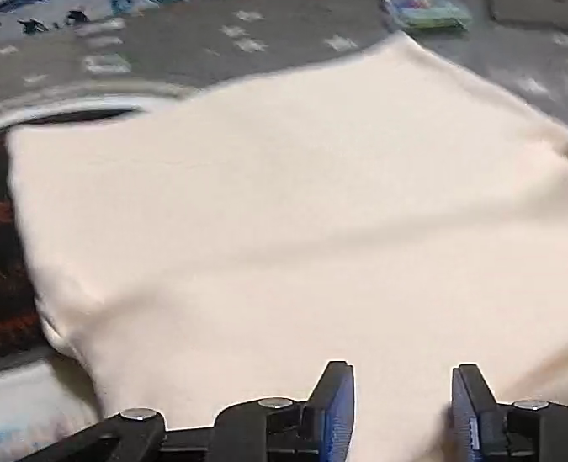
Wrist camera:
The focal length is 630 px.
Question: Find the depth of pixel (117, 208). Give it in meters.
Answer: roughly 0.289 meters

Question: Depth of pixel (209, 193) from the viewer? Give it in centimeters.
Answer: roughly 29.6 centimeters

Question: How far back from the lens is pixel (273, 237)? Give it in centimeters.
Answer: roughly 26.3 centimeters

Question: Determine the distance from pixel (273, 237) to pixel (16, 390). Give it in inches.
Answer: roughly 4.8 inches

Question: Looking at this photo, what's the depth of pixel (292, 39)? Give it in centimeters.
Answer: roughly 49.1 centimeters

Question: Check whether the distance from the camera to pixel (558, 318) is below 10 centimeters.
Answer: nope

